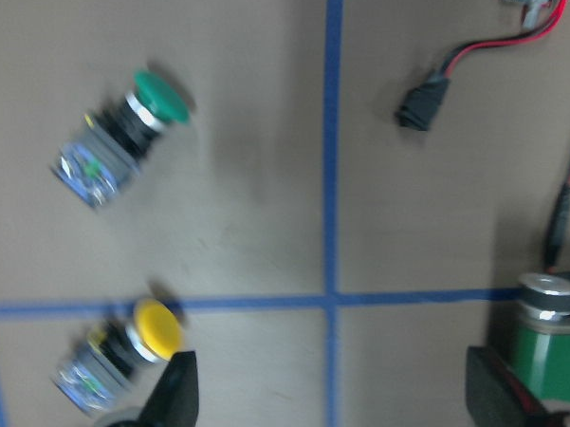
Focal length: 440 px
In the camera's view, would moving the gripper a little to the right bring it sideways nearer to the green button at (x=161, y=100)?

no

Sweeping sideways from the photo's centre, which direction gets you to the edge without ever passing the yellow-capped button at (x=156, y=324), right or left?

right

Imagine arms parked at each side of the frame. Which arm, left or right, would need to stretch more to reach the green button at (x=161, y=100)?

right

